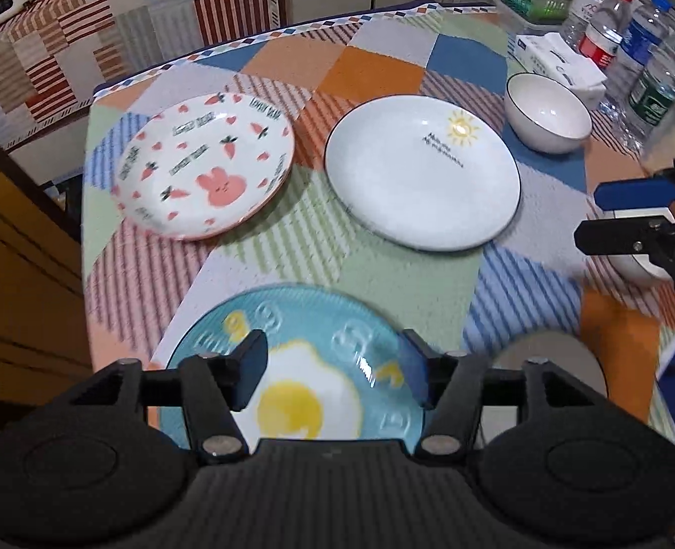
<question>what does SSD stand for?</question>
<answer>solid-state drive</answer>
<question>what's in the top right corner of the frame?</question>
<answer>plastic bottles</answer>
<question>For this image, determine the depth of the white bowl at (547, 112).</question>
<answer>39.3 cm</answer>
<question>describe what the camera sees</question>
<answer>An open black gripper is over a table with a patchwork cloth, with several decorated plates, white bowls, a tissue pack and some plastic bottles on it.</answer>
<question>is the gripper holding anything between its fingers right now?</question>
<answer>No, the fingers are open with nothing gripped between them.</answer>
